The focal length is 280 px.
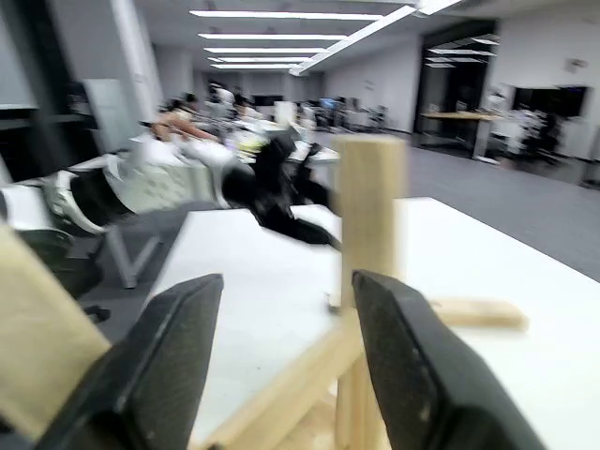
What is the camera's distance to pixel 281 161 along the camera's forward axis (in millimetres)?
284

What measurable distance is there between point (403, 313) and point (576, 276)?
21.29 inches

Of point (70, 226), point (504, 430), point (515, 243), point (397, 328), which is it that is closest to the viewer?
point (504, 430)

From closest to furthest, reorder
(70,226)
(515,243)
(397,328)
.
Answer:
(397,328) < (70,226) < (515,243)

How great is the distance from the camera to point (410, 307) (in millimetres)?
68

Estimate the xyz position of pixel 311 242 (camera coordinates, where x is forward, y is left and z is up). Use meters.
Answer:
(0.305, -0.014, 0.001)

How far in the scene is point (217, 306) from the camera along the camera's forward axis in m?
0.10

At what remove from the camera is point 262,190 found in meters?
0.30

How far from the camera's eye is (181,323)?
69 millimetres

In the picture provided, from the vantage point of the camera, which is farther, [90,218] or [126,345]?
[90,218]

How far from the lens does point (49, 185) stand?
0.29m

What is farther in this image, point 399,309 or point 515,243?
point 515,243

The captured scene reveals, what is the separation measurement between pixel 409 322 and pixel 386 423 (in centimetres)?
3.2

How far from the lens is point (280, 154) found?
28.0cm

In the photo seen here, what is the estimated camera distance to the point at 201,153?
0.31 meters

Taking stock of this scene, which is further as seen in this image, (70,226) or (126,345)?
(70,226)

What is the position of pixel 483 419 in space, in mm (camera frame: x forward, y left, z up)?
(46, -30, -28)

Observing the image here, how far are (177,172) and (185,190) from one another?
0.069 feet

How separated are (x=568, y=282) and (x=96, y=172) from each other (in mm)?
635

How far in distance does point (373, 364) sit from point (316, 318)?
289mm

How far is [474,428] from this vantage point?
4.7 centimetres

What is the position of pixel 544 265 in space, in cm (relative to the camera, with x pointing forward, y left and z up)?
(45.9, -39.7, -3.6)

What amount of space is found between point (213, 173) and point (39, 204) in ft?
0.56
